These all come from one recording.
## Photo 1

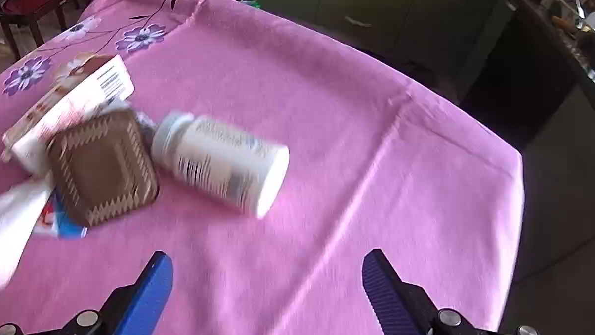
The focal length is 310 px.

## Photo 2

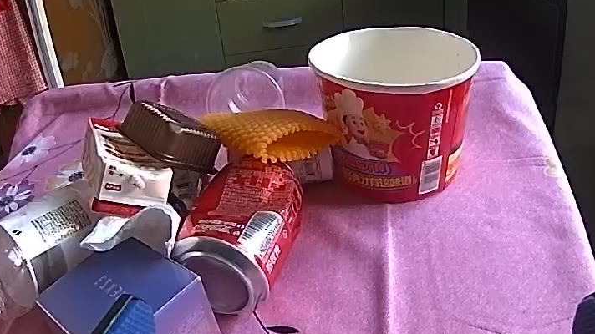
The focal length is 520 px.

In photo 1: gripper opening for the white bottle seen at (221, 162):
1.8 inches
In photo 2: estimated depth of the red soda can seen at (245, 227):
11.6 inches
